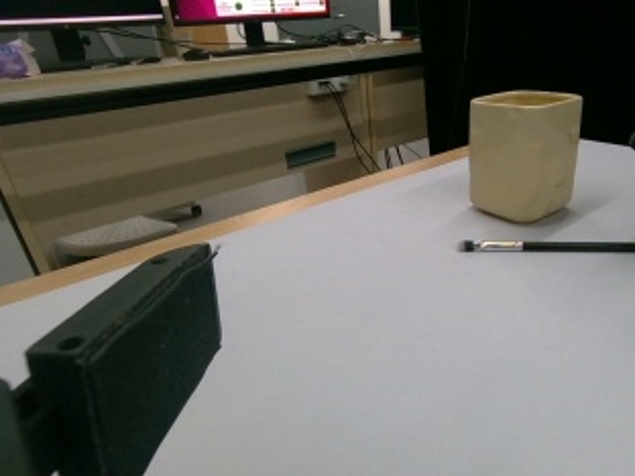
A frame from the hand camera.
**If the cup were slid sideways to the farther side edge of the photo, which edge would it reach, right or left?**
left

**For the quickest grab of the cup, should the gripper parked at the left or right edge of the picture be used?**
right

